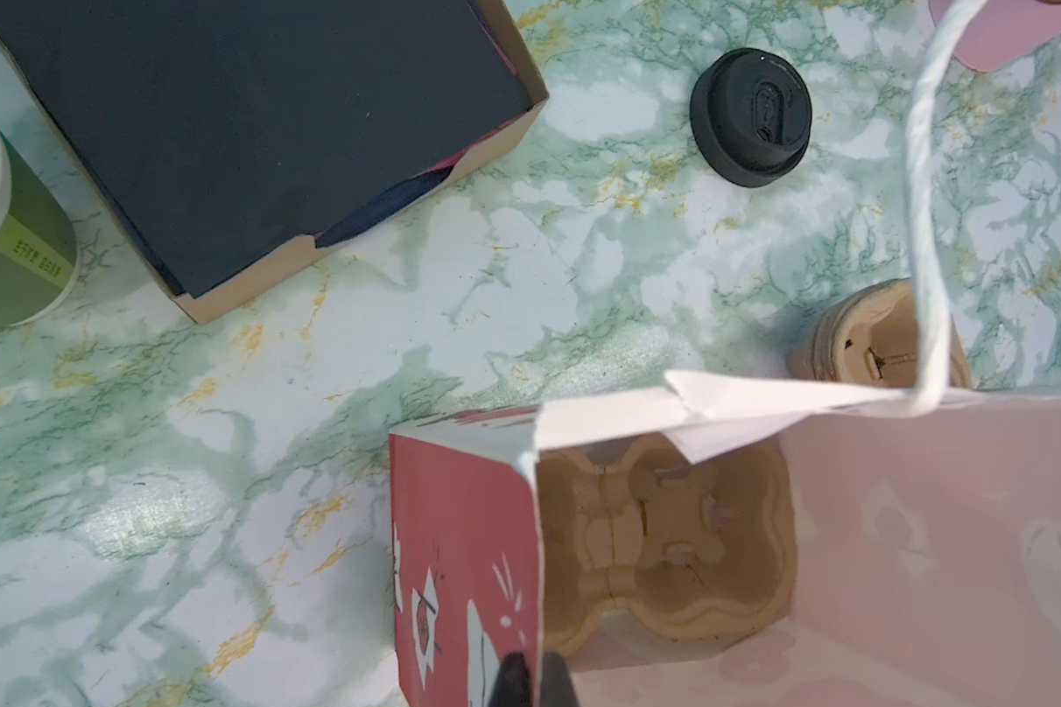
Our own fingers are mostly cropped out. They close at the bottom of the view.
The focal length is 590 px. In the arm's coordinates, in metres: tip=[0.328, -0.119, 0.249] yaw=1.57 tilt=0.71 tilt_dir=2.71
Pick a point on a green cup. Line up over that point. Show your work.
Green cup: at (24, 249)
Going straight down, the gripper lands at: (463, 626)
Offset right in the image: about -0.138 m
Offset up in the image: about 0.106 m
Image right, in the arm's axes = (cos(yaw), sin(yaw)) = (cos(1.57), sin(1.57)) = (0.001, 1.000)
Image up, in the arm's axes = (-sin(yaw), cos(yaw)) = (-1.000, 0.001)
Move = offset right * image right + offset up * image up = -0.138 * (0.001, 1.000) + 0.106 * (-1.000, 0.001) = (-0.106, -0.138) m
Goal = tip + move = (0.328, -0.119) + (-0.106, -0.138) = (0.222, -0.257) m
Distance to move = sqrt((-0.106)^2 + (-0.138)^2) = 0.174 m
Lined up already (within 0.02 m)? 0.174 >= 0.02, so no
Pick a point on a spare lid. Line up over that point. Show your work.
Spare lid: at (751, 115)
Going straight down, the gripper lands at: (463, 626)
Offset right in the image: about 0.239 m
Offset up in the image: about 0.249 m
Image right, in the arm's axes = (cos(yaw), sin(yaw)) = (cos(1.57), sin(1.57)) = (0.001, 1.000)
Image up, in the arm's axes = (-sin(yaw), cos(yaw)) = (-1.000, 0.001)
Move = offset right * image right + offset up * image up = 0.239 * (0.001, 1.000) + 0.249 * (-1.000, 0.001) = (-0.249, 0.239) m
Goal = tip + move = (0.328, -0.119) + (-0.249, 0.239) = (0.079, 0.120) m
Distance to move = sqrt((-0.249)^2 + 0.239^2) = 0.345 m
Lined up already (within 0.02 m)? 0.345 >= 0.02, so no
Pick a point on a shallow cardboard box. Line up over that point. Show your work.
Shallow cardboard box: at (521, 122)
Going straight down, the gripper lands at: (463, 626)
Offset right in the image: about 0.070 m
Offset up in the image: about 0.207 m
Image right, in the arm's axes = (cos(yaw), sin(yaw)) = (cos(1.57), sin(1.57)) = (0.001, 1.000)
Image up, in the arm's axes = (-sin(yaw), cos(yaw)) = (-1.000, 0.001)
Move = offset right * image right + offset up * image up = 0.070 * (0.001, 1.000) + 0.207 * (-1.000, 0.001) = (-0.207, 0.070) m
Goal = tip + move = (0.328, -0.119) + (-0.207, 0.070) = (0.121, -0.049) m
Distance to move = sqrt((-0.207)^2 + 0.070^2) = 0.219 m
Lined up already (within 0.02 m)? 0.219 >= 0.02, so no
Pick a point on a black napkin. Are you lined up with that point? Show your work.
Black napkin: at (214, 41)
Going straight down, the gripper lands at: (463, 626)
Offset right in the image: about -0.084 m
Offset up in the image: about 0.212 m
Image right, in the arm's axes = (cos(yaw), sin(yaw)) = (cos(1.57), sin(1.57)) = (0.001, 1.000)
Image up, in the arm's axes = (-sin(yaw), cos(yaw)) = (-1.000, 0.001)
Move = offset right * image right + offset up * image up = -0.084 * (0.001, 1.000) + 0.212 * (-1.000, 0.001) = (-0.212, -0.084) m
Goal = tip + move = (0.328, -0.119) + (-0.212, -0.084) = (0.116, -0.203) m
Distance to move = sqrt((-0.212)^2 + (-0.084)^2) = 0.228 m
Lined up (within 0.02 m)? 0.228 >= 0.02, so no
